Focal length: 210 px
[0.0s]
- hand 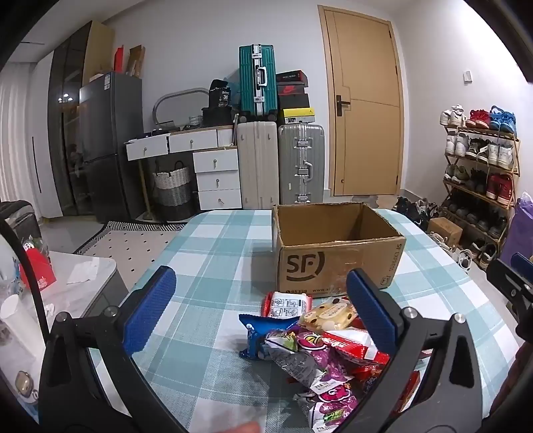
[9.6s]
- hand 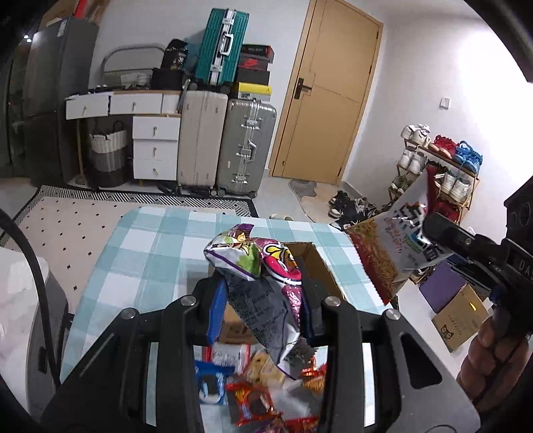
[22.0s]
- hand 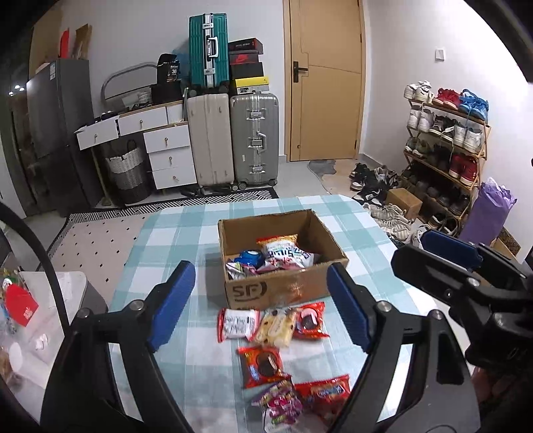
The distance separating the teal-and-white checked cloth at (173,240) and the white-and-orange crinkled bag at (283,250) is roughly 0.3 m.
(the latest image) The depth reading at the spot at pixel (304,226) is 0.5 m.
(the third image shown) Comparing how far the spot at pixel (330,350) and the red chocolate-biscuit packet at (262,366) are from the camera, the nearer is the red chocolate-biscuit packet at (262,366).
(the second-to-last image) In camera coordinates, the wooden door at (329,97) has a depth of 1.9 m.
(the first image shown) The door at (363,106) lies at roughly 1.9 m from the camera.
